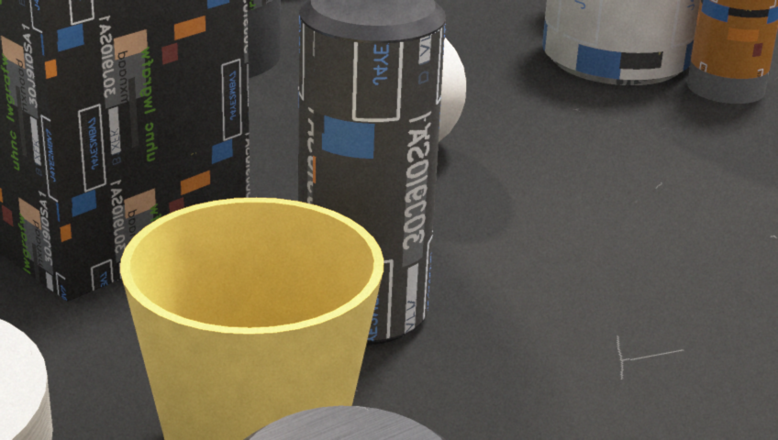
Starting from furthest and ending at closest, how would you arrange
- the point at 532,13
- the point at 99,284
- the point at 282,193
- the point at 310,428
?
the point at 532,13, the point at 282,193, the point at 99,284, the point at 310,428

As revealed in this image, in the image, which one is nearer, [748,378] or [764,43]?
[748,378]

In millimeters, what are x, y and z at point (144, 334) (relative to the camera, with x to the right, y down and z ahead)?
(-76, 36, 424)

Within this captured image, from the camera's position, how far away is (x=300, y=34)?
0.49 meters

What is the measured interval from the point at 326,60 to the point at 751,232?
0.817ft

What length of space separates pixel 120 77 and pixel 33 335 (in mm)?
107

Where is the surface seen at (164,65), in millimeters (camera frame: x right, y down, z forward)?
(-90, -62, 546)

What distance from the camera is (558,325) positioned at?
55.5cm

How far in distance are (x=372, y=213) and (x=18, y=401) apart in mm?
142

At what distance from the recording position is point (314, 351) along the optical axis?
16.32 inches

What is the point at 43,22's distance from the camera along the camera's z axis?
1.630 ft

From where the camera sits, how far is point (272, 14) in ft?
2.49

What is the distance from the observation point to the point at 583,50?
0.76 metres

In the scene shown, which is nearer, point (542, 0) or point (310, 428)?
point (310, 428)

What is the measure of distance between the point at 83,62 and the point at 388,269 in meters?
0.14

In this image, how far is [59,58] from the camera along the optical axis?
1.665ft

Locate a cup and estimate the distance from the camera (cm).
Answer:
[250,288], 48.3 cm

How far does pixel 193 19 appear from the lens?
54.7 centimetres
